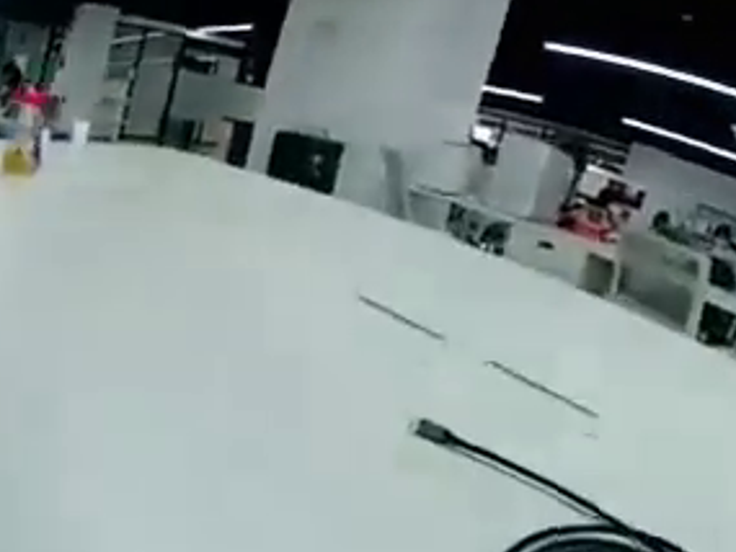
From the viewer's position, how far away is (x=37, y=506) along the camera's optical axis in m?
0.191

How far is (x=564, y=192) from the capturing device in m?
2.805

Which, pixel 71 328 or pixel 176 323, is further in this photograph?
pixel 176 323

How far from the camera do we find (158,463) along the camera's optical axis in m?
0.247

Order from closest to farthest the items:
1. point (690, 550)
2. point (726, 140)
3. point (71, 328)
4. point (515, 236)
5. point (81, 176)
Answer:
point (690, 550) < point (71, 328) < point (81, 176) < point (515, 236) < point (726, 140)

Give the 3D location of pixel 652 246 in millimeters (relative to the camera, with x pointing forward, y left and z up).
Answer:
(1965, -1122, 150)

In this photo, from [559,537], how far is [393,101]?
3.284 m

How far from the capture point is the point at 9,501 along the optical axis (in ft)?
0.615

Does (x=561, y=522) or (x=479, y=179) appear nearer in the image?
(x=561, y=522)

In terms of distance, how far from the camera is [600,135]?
5176 millimetres

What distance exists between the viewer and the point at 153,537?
0.644ft

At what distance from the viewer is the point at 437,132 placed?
3699 millimetres

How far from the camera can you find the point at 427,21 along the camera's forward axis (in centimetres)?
324.6

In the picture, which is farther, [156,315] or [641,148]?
[641,148]

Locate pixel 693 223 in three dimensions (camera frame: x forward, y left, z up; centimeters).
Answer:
(491.6, -332.6, 66.1)

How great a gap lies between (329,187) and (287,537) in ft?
10.338

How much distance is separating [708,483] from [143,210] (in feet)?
2.739

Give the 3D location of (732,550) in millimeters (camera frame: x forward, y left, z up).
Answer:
(259, -234, -170)

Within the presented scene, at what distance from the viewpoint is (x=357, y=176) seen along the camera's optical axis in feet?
10.975

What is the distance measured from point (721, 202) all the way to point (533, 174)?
3.533 m

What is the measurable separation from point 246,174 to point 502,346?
4.034 ft

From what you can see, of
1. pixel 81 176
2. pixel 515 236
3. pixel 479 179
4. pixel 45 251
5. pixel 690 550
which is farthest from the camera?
pixel 479 179

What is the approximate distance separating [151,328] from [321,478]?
0.207m
